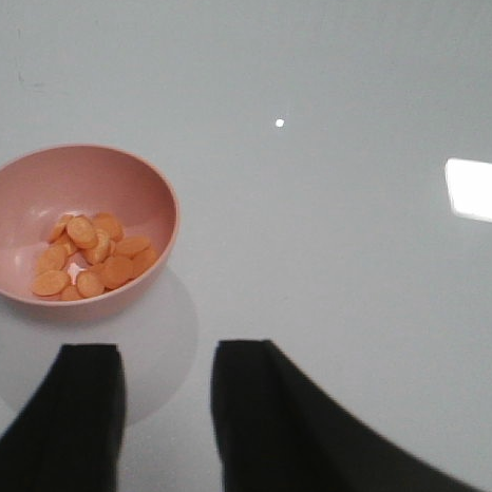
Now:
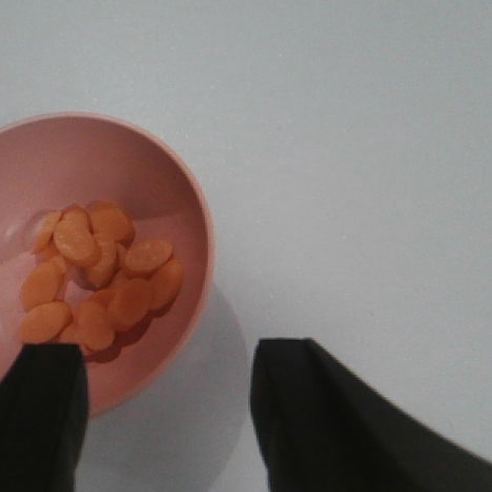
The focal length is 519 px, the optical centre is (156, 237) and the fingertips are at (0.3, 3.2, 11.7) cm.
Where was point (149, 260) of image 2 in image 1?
[132, 248]
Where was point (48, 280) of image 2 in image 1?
[58, 257]
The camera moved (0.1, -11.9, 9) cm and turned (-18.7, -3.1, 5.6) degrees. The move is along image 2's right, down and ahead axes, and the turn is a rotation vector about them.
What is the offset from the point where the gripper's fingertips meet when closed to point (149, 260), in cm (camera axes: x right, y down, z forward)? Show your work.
Match in image 1: (132, 248)
Lens distortion: small
Without the rotation = (132, 248) rotated by (18.7, 3.1, -5.6) degrees = (152, 75)
Shift in y = 75 - 260 = -185 px
Pixels from centre = 75 - 237 = -162 px
Depth = (focal length × move down - pixels from centre × move ahead) / shift = (519 × (-11.9) - (-162) × 9) / (-185) = (-6176.1 - (-1458)) / (-185) = -4718.1 / (-185) = 25.5 cm
Right of the camera = (x - centre x) × depth / focal length = (149 - 156) × 25.5 / 519 = -0.3 cm
Down from the camera = (y - centre y) × depth / focal length = (260 - 237) × 25.5 / 519 = 1.1 cm
From the fingertips = (right, down, depth) - fingertips = (-0.3, 1.1, 25.5) - (0.3, 3.2, 11.7) = (-0.6, -2.1, 13.8) cm
Between the fingers? no
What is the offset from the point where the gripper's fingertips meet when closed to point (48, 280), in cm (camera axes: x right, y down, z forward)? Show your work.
Match in image 1: (58, 257)
Lens distortion: small
Without the rotation = (58, 257) rotated by (18.7, 3.1, -5.6) degrees = (78, 93)
Shift in y = 93 - 280 = -187 px
Pixels from centre = 93 - 237 = -144 px
Depth = (focal length × move down - pixels from centre × move ahead) / shift = (519 × (-11.9) - (-144) × 9) / (-187) = (-6176.1 - (-1296)) / (-187) = -4880.1 / (-187) = 26.1 cm
Right of the camera = (x - centre x) × depth / focal length = (48 - 156) × 26.1 / 519 = -5.4 cm
Down from the camera = (y - centre y) × depth / focal length = (280 - 237) × 26.1 / 519 = 2.2 cm
From the fingertips = (right, down, depth) - fingertips = (-5.4, 2.2, 26.1) - (0.3, 3.2, 11.7) = (-5.7, -1.0, 14.4) cm
Between the fingers? no
